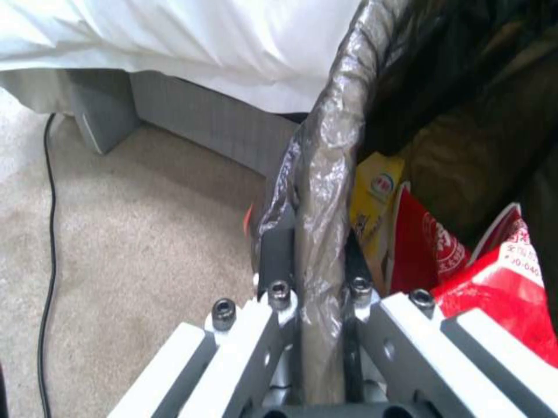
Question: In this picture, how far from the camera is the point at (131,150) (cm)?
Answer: 72.3 centimeters

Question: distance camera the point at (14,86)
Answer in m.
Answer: 0.639 meters

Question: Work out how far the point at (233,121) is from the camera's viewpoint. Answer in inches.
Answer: 26.0 inches

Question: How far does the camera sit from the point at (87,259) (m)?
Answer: 0.545 meters

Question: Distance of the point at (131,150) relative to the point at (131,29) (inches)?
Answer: 15.5 inches

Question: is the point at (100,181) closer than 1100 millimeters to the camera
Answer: yes

